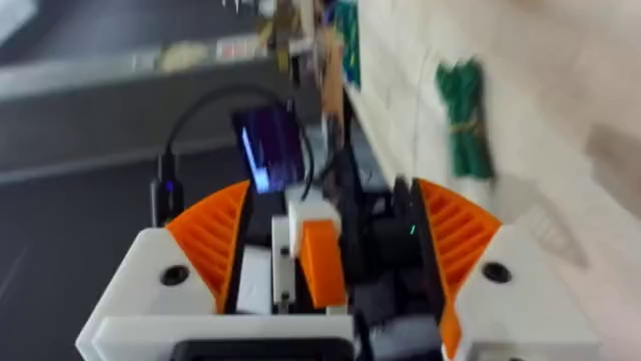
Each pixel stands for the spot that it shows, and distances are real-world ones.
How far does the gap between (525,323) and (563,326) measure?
0.012 m

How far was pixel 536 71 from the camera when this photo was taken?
0.790 feet

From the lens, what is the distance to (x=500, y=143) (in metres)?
0.292

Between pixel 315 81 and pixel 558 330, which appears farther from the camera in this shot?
pixel 315 81

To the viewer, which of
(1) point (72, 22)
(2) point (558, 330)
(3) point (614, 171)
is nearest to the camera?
(2) point (558, 330)

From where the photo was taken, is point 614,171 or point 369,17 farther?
point 369,17

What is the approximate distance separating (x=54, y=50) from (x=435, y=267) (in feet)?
15.303

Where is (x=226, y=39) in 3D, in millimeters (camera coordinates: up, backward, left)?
(1496, -4035, 1079)

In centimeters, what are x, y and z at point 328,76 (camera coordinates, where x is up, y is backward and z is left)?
(51.3, -190.4, -1.7)

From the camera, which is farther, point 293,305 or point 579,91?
point 293,305

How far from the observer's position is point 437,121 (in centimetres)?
40.5

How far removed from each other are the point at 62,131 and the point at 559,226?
3.985 metres

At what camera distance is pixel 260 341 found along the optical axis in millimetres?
110

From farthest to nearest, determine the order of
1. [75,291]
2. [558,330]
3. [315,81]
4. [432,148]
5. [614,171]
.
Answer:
[315,81] > [75,291] > [432,148] > [614,171] > [558,330]

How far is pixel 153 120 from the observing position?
11.465 feet

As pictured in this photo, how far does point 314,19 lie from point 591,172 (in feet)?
7.073

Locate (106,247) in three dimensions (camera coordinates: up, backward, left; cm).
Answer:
(-45.9, -233.4, 139.1)

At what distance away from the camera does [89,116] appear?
10.975ft

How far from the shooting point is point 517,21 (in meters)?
0.252

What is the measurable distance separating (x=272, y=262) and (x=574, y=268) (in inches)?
8.72

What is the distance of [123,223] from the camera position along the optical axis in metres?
2.507

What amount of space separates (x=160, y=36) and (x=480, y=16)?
452.9 cm

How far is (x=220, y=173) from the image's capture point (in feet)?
10.668
